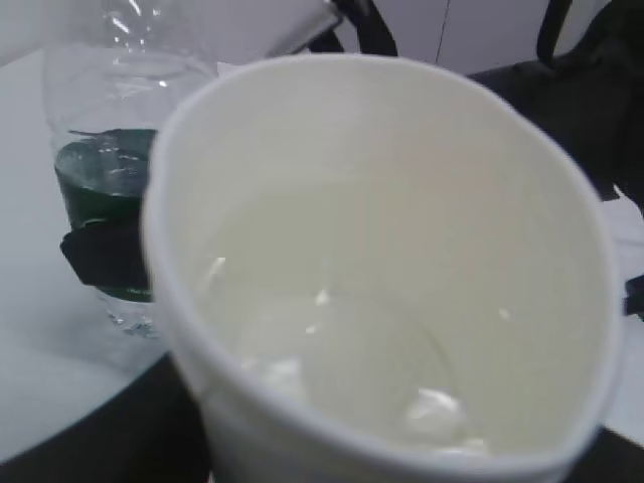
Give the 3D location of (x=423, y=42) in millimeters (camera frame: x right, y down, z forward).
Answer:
(280, -505, 1379)

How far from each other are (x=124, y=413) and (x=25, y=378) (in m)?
0.175

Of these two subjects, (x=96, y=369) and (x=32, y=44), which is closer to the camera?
(x=96, y=369)

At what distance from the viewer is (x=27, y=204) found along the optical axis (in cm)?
30.7

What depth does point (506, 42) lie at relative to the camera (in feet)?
4.406

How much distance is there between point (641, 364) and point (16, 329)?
29.2 cm

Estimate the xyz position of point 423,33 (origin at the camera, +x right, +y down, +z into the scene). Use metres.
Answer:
(0.276, -0.523, 1.361)

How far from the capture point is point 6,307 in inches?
9.46

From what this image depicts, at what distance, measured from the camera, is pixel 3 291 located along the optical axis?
248 mm

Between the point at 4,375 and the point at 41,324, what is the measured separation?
2.9 cm

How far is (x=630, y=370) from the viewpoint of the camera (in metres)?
0.233

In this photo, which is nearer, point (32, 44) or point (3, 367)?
point (3, 367)

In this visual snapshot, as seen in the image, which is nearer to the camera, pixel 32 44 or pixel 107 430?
pixel 107 430

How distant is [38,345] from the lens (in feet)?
0.733

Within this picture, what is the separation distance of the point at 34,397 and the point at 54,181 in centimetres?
17.1

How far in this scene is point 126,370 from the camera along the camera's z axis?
0.216m

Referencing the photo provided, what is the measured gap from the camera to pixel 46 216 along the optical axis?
0.299 meters
